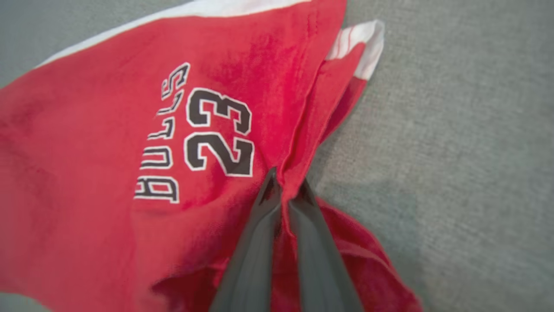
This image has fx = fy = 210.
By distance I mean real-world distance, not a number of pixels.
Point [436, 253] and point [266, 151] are 8.1cm apart.
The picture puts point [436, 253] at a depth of 8.1cm.
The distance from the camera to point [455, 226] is 8.1cm.
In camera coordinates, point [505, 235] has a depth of 7.7cm.
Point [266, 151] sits 10.2cm from the camera.
